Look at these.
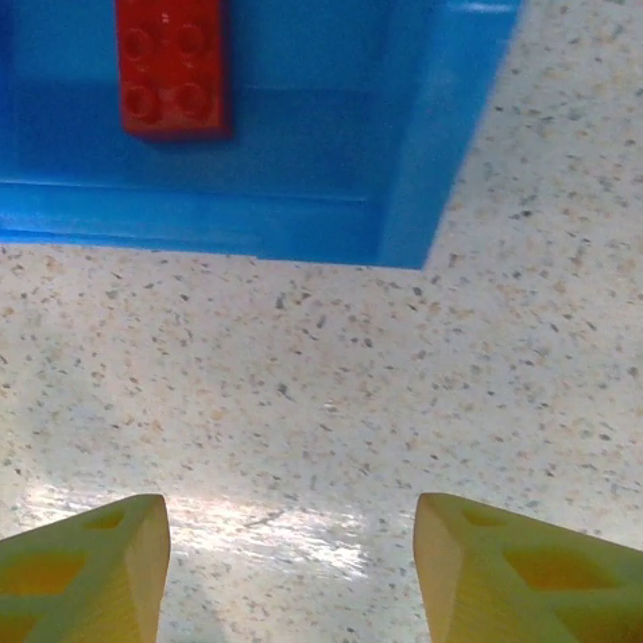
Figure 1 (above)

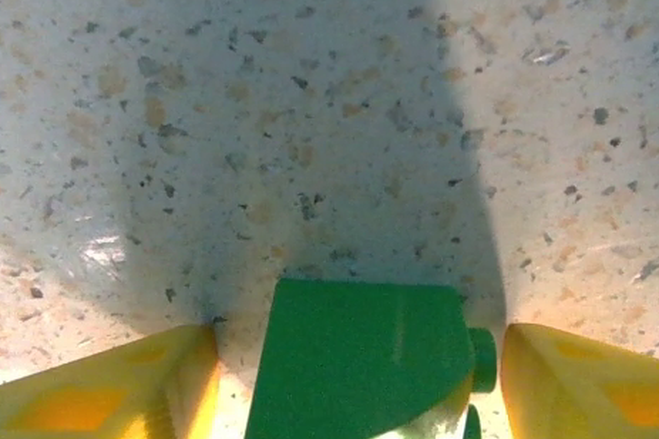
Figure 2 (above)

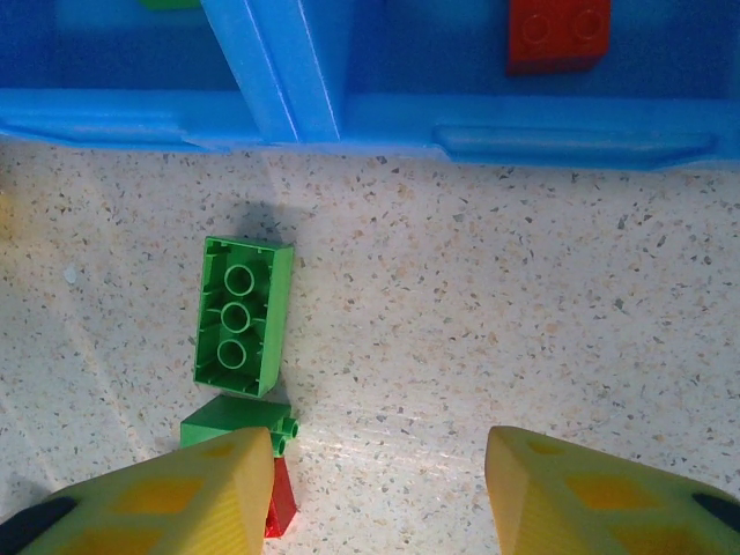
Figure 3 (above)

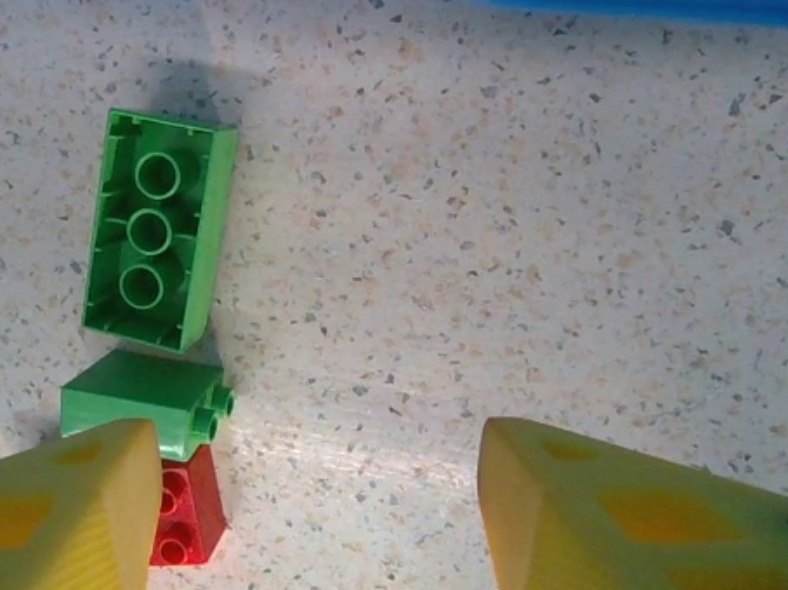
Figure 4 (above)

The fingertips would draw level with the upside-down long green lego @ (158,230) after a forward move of 103 mm.
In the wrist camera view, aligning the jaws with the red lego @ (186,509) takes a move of 37 mm to the left and 97 mm down.
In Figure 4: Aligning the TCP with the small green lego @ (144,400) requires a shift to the left.
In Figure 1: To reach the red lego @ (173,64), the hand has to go left.
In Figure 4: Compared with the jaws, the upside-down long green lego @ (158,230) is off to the left.
